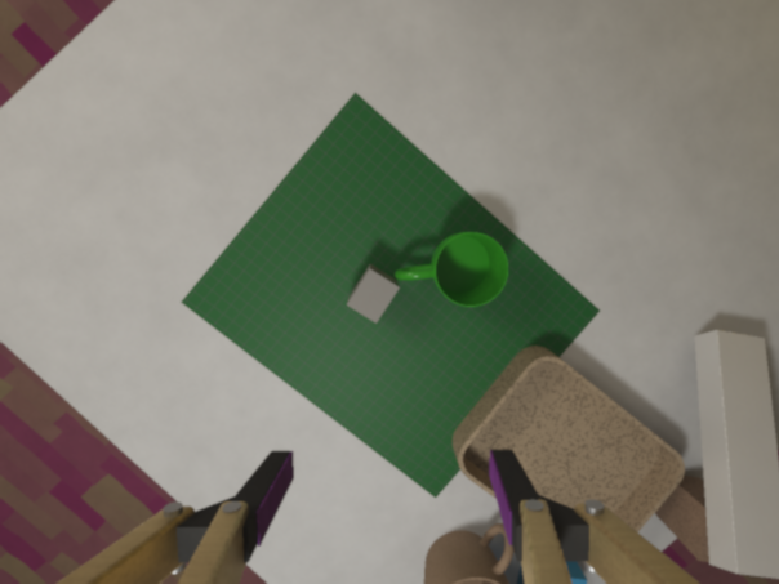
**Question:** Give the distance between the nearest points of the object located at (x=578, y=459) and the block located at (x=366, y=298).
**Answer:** About 15.7cm.

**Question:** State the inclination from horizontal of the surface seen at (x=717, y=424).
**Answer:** About 90 deg.

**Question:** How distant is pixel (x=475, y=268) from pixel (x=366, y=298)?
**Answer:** About 12.8cm.

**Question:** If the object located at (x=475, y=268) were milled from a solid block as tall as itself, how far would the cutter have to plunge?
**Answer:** About 5.9cm.

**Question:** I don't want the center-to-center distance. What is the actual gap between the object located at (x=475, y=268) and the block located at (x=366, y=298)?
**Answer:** About 0.5cm.

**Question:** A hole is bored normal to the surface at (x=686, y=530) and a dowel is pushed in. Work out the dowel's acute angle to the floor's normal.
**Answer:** About 90 deg.

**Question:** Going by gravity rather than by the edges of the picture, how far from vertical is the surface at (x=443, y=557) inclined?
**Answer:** About 6 deg.

